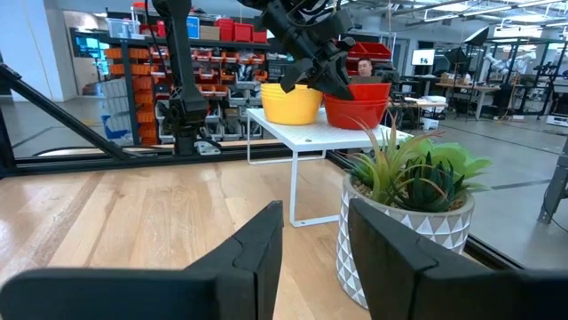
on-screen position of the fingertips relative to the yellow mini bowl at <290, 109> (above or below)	below
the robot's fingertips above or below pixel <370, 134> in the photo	below
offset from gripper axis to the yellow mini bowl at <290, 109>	left: 0.2 centimetres; down: 3.7 centimetres
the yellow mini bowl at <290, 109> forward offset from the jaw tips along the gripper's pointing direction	41.6 centimetres
